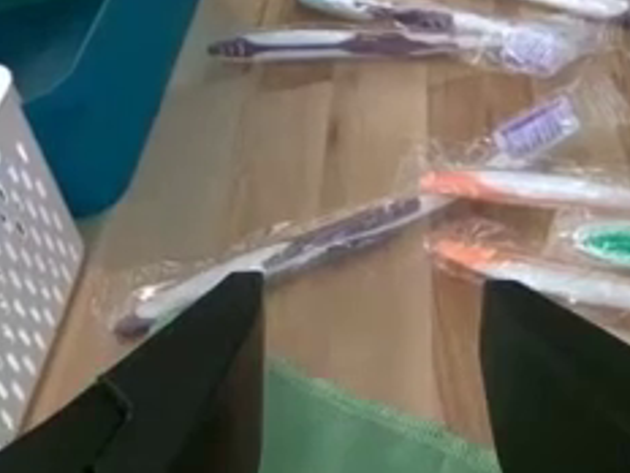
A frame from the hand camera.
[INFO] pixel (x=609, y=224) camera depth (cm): 28.1
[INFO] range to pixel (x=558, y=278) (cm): 27.5
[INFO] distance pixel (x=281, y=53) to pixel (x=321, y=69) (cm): 2.7
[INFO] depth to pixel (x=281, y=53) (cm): 43.5
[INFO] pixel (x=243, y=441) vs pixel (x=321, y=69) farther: pixel (x=321, y=69)
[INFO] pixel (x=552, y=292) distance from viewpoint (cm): 27.5
